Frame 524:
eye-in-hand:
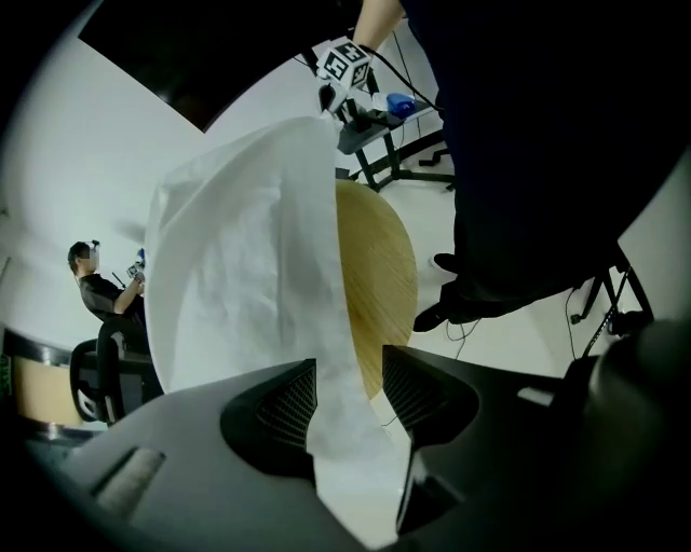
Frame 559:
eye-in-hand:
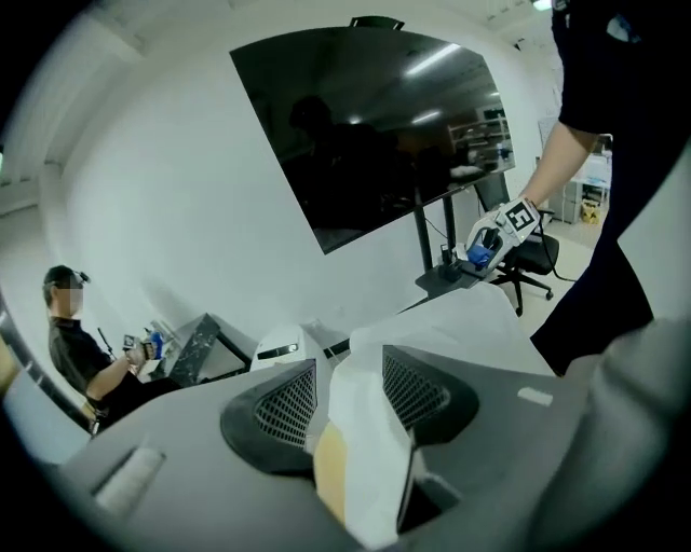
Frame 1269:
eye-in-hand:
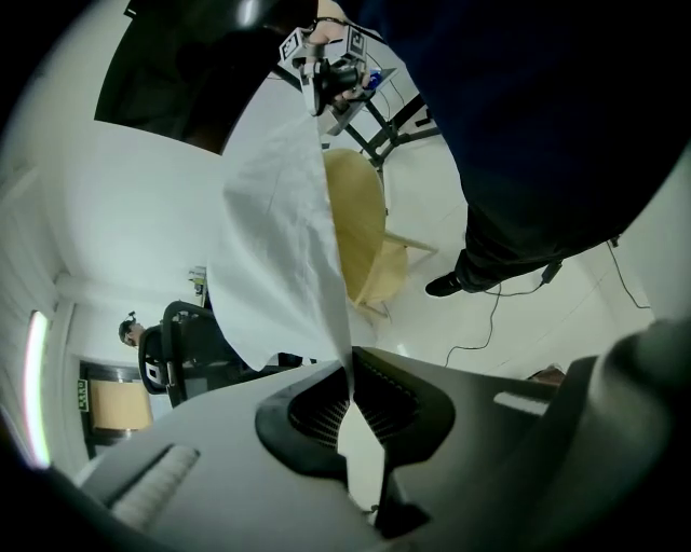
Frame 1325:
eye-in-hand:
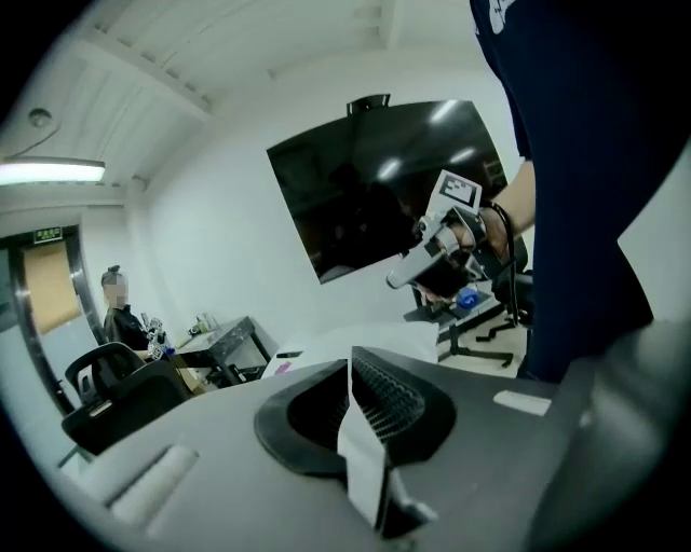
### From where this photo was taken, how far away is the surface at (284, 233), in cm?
115.3 cm.

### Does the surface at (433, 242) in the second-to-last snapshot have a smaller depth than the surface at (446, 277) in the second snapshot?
No.

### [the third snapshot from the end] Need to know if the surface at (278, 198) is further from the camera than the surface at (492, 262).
Yes.

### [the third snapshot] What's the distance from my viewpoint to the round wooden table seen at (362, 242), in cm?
29.8 cm.

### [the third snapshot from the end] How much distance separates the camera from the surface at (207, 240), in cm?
72.4 cm.

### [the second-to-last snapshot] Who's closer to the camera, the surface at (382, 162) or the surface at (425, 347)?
The surface at (425, 347).

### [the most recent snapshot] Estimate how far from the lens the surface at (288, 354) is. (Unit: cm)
111.1 cm.

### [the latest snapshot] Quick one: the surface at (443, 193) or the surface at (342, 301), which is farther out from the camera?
The surface at (342, 301).

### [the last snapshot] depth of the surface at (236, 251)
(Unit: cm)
119.2 cm.

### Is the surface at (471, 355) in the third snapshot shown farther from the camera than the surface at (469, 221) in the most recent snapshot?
Yes.

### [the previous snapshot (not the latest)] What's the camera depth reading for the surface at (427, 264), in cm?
86.9 cm.

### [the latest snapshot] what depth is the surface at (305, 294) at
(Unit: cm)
124.1 cm.

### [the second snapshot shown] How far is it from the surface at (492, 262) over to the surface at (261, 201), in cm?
96.6 cm.

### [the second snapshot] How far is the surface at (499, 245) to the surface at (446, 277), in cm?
41.7 cm.

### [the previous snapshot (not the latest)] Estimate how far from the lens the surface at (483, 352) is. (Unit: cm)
61.1 cm.

